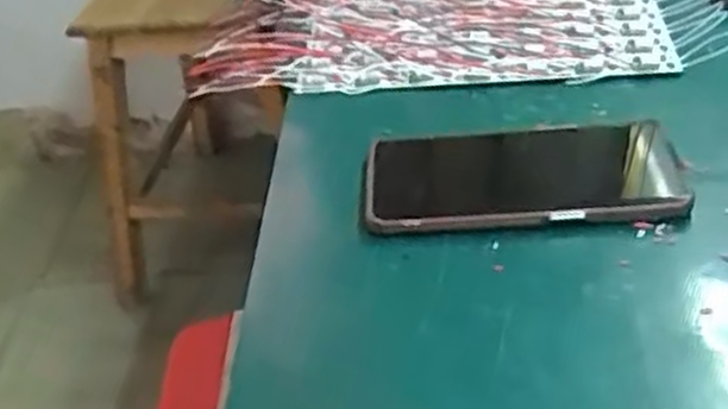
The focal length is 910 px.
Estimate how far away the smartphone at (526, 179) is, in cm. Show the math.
Edge pixels: (363, 187), (685, 173)
Actual size across the line of sight ≈ 17.2 cm
Size in the image = sqrt((685 - 363)^2 + (187 - 173)^2) = 322 px
Depth = focal length * actual size / size in the image = 910 * 17.2 / 322 = 48.6 cm
